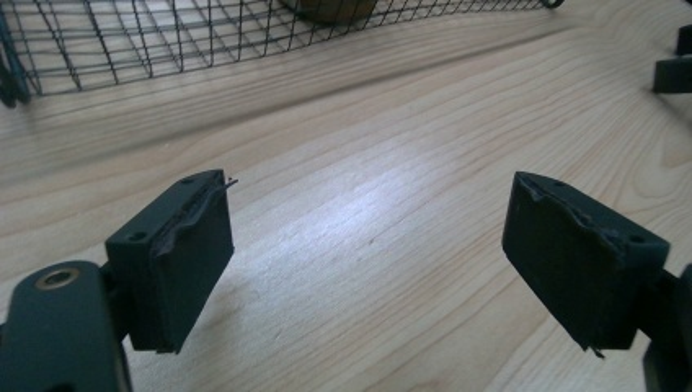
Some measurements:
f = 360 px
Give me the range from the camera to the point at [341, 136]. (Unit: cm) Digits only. 17.0
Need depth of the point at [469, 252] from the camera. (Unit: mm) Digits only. 153
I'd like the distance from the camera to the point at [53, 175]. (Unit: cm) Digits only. 12.9
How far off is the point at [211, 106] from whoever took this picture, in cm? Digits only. 16.1
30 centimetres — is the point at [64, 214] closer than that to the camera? Yes
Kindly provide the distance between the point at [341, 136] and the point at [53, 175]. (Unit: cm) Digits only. 11.5
